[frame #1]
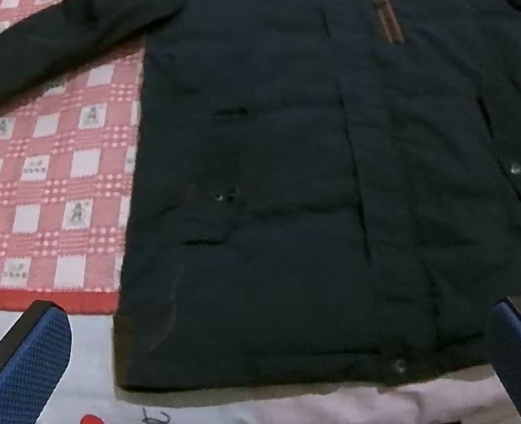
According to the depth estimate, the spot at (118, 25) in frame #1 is 61.2 cm from the camera.
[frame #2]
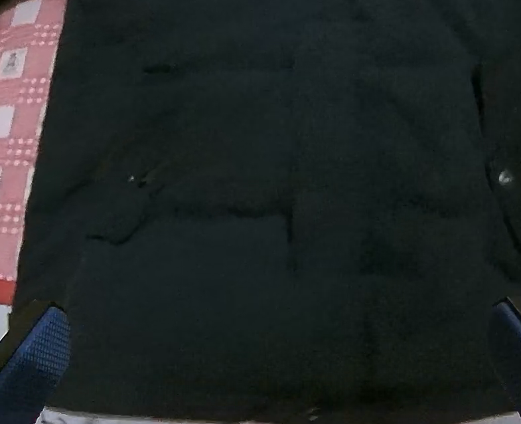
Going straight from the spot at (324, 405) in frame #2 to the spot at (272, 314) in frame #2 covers 10.6 cm.
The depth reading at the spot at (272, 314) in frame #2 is 40.6 cm.
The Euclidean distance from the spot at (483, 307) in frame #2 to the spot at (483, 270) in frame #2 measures 3.8 cm.
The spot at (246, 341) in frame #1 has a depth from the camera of 47.1 cm.
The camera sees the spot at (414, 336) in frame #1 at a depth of 45.1 cm.
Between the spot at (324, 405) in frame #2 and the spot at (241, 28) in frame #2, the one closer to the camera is the spot at (324, 405) in frame #2.
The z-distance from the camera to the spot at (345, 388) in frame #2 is 38.3 cm.
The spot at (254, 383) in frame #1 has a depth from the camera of 45.0 cm.
